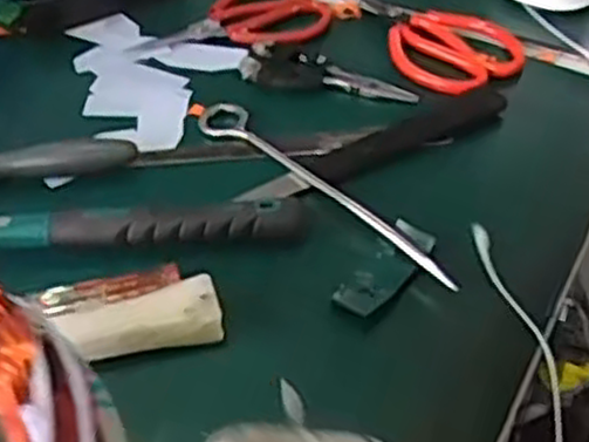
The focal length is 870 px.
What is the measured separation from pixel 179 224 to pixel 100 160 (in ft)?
0.276

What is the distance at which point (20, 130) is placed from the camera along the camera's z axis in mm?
706

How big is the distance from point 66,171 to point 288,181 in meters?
0.136

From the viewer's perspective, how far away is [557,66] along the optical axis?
2.099ft

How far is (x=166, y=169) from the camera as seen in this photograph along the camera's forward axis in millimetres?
558

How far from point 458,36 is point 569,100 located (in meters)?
0.099

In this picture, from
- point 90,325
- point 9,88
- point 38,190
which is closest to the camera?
point 90,325

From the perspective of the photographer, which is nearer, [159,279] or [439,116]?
[159,279]

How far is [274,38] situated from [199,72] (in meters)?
0.065

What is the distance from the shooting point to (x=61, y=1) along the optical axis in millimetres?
686

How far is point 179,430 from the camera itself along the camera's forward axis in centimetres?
43.0

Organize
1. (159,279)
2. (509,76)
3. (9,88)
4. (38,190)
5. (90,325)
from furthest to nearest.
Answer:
(9,88) → (509,76) → (38,190) → (159,279) → (90,325)

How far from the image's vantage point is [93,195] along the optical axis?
0.547 meters

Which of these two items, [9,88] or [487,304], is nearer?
[487,304]

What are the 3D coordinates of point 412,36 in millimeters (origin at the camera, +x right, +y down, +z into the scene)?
(89, -139, 652)

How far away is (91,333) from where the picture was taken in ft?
1.422

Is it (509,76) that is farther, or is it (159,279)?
(509,76)

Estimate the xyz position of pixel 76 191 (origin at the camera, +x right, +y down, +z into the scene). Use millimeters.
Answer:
(-134, -18, 544)

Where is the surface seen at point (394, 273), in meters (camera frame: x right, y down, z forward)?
(0.056, 0.029, 0.488)

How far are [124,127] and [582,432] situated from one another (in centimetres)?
64.7

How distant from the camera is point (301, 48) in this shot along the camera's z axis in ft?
2.086

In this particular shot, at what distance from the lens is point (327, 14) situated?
0.671 m

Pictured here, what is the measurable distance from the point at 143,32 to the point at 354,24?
0.164 m
